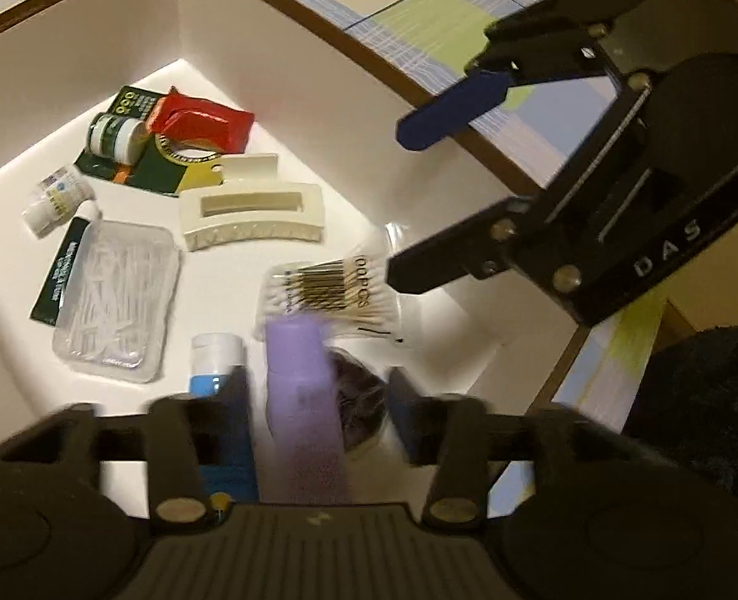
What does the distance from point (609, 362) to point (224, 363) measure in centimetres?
26.8

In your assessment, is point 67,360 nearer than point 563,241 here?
No

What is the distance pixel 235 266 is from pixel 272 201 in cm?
4.5

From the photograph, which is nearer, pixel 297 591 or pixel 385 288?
pixel 297 591

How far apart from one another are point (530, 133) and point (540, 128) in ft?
0.058

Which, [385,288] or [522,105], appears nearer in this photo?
[385,288]

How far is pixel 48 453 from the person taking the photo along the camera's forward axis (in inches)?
2.77

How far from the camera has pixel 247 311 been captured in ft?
0.865

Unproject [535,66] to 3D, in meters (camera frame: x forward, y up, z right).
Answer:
(0.163, 0.091, 0.070)

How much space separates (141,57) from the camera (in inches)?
11.38

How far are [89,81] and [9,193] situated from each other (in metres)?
0.099

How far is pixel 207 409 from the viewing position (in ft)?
0.331

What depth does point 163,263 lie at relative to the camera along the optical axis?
24.3cm

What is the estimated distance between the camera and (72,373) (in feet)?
0.723

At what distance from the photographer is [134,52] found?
278 mm

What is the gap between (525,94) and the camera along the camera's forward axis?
0.410m

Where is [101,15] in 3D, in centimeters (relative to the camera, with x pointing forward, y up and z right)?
(22.9, 18.6, -17.3)

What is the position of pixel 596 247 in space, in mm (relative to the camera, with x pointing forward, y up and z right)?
(104, 12, 56)

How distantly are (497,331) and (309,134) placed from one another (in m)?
0.174

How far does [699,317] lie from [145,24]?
1410 millimetres

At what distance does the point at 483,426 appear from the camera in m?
0.092

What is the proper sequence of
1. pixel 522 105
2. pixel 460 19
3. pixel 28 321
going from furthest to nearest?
1. pixel 460 19
2. pixel 522 105
3. pixel 28 321

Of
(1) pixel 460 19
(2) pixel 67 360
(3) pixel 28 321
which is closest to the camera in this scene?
(2) pixel 67 360
